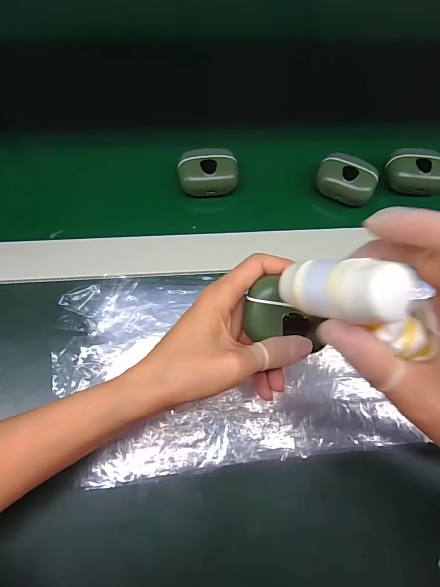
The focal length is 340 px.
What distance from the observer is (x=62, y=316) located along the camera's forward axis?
29.6 cm

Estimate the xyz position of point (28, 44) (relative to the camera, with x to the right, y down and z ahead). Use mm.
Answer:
(-370, -481, 663)

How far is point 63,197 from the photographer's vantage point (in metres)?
0.842

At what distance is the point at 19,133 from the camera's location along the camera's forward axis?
0.721m

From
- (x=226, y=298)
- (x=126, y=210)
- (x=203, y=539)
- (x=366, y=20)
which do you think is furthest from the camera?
(x=126, y=210)

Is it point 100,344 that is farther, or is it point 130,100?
point 130,100

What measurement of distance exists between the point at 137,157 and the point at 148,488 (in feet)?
2.845

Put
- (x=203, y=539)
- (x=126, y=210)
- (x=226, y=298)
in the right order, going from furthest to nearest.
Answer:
(x=126, y=210) > (x=203, y=539) > (x=226, y=298)

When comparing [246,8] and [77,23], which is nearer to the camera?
[77,23]

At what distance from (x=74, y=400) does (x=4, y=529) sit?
12.5cm

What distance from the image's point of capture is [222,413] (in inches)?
10.66

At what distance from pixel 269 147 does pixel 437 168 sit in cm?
72.7

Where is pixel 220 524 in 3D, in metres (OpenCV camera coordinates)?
(0.000, 0.170, 0.252)

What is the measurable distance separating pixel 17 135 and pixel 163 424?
2.397ft

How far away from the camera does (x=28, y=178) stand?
29.99 inches

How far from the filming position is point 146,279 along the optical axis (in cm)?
30.7

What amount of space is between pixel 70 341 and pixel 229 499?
0.582 ft

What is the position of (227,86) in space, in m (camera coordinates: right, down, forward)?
(0.020, -0.544, 0.904)

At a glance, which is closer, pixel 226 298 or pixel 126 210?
pixel 226 298

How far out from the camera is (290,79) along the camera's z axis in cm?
88.7

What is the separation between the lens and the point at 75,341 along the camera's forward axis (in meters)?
0.289

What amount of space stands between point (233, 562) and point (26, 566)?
140 millimetres

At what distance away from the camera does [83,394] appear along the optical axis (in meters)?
0.200
